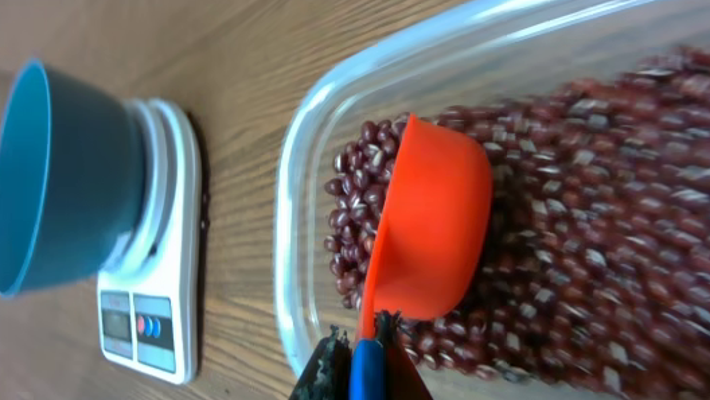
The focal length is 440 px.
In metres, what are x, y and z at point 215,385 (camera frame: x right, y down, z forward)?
(-0.096, 0.129, 0.306)

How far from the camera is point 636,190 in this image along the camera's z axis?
0.388ft

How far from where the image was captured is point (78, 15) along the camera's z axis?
656mm

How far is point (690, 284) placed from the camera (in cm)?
10.6

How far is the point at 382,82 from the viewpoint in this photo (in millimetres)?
140

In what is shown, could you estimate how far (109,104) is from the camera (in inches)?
12.36

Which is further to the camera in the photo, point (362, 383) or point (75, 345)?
point (75, 345)

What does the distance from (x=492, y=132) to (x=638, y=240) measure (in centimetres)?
5.5

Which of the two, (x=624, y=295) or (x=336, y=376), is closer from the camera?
(x=336, y=376)

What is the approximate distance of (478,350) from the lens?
140mm

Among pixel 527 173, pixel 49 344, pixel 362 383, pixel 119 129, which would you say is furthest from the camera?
pixel 49 344

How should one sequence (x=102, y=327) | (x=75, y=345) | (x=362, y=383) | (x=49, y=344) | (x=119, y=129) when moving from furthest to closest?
(x=49, y=344), (x=75, y=345), (x=102, y=327), (x=119, y=129), (x=362, y=383)

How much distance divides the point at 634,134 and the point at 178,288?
294 millimetres

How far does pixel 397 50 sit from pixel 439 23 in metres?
0.015

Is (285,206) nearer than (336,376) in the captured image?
No

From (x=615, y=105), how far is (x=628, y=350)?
0.068 metres

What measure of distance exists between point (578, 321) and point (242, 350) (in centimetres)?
22.4

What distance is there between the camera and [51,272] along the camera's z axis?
0.287 metres

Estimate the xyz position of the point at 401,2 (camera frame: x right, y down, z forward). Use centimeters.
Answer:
(2.4, -10.3, 22.7)

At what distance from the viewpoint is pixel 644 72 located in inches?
4.46

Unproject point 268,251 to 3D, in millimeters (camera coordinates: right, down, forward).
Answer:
(-55, 33, 281)

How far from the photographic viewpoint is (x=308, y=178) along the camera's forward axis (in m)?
0.158

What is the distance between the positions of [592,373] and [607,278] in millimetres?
27
